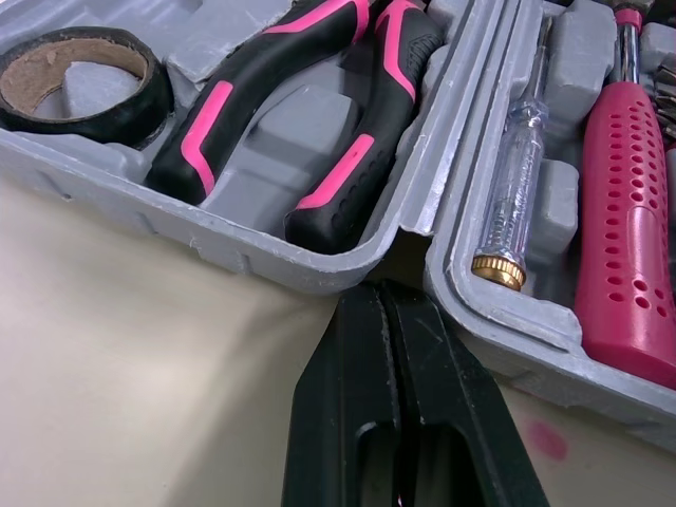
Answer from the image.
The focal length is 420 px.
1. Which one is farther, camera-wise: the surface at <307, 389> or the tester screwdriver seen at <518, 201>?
the tester screwdriver seen at <518, 201>
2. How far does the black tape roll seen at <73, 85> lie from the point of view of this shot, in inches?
roughly 4.2 inches
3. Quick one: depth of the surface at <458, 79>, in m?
roughly 0.106 meters
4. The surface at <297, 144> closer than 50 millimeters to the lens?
no
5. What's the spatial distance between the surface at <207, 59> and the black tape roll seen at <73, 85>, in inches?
roughly 1.4 inches
